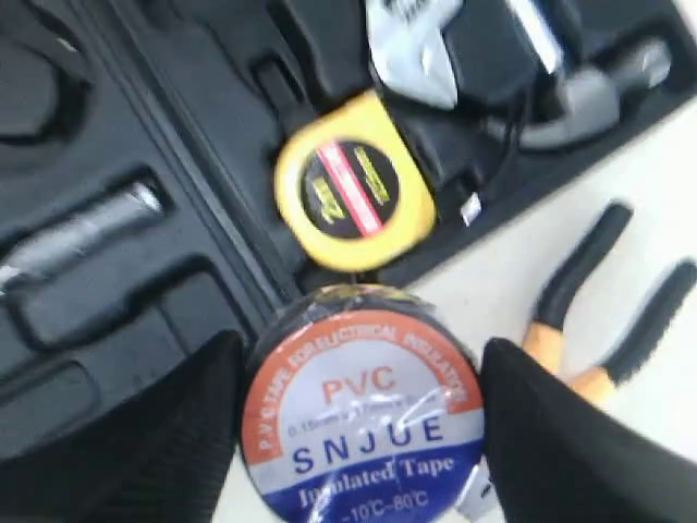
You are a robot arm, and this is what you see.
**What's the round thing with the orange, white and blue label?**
A roll of PVC insulated tape.

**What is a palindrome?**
A palindrome is a word or phrase that reads the same forwards and backwards.

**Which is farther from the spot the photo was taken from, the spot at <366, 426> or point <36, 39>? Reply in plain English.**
From the camera's viewpoint, the farther of the spot at <366, 426> and point <36, 39> is point <36, 39>.

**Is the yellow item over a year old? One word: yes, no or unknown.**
Unknown

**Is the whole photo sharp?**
No, it's somewhat blurry.

